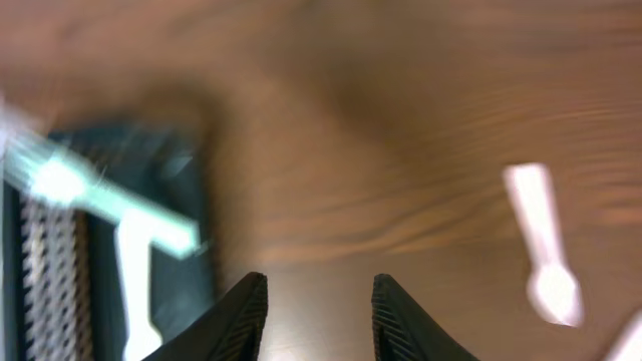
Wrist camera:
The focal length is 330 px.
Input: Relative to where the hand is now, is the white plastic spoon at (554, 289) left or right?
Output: right
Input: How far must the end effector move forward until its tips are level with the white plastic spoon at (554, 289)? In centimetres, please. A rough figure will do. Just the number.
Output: 18
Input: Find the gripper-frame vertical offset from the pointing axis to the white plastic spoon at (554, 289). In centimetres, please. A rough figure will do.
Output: down: 16
